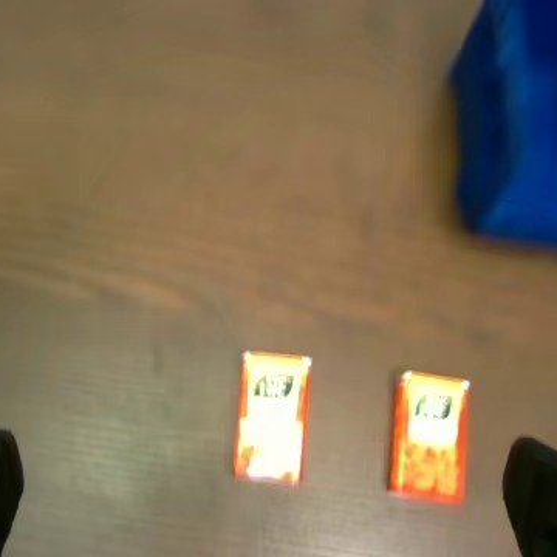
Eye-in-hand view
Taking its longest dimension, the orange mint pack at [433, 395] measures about 6.4 centimeters.
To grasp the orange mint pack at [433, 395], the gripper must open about 3.8 centimeters.
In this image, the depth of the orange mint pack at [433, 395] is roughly 26.9 centimeters.
